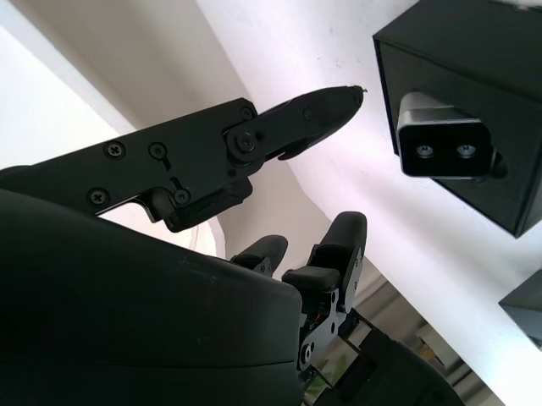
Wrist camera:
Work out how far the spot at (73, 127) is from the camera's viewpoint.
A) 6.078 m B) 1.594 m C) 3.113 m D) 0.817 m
D) 0.817 m
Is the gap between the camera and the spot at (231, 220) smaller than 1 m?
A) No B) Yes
A) No
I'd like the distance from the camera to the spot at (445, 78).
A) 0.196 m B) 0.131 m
B) 0.131 m
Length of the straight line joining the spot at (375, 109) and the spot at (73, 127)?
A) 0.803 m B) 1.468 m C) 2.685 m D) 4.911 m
A) 0.803 m
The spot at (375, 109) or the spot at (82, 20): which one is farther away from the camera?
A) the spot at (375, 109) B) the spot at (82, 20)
B) the spot at (82, 20)
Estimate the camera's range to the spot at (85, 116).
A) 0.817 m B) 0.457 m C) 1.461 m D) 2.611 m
A) 0.817 m
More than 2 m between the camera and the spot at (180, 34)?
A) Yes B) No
B) No
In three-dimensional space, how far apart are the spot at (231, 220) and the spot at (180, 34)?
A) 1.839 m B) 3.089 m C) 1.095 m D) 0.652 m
D) 0.652 m
